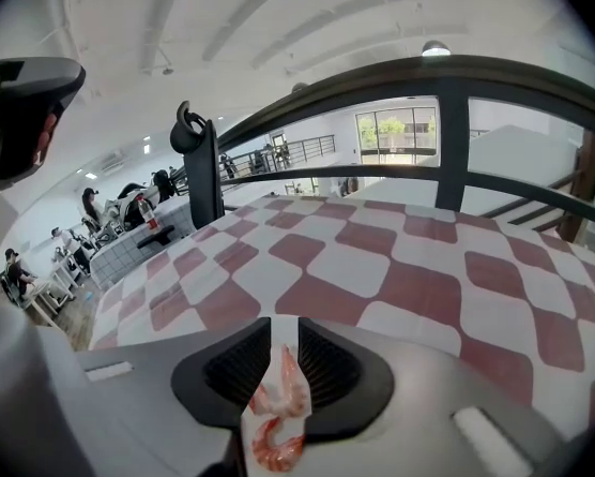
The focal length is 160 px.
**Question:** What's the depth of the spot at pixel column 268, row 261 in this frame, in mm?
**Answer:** About 241 mm.

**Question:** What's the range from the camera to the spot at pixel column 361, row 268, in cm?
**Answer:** About 18.8 cm from the camera.

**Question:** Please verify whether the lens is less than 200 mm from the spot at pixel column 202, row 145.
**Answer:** Nope.

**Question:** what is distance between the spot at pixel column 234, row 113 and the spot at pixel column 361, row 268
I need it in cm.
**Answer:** Estimated: 493.7 cm.

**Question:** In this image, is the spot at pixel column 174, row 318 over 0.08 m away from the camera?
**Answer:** Yep.

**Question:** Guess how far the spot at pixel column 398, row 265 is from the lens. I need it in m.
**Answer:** Roughly 0.177 m.

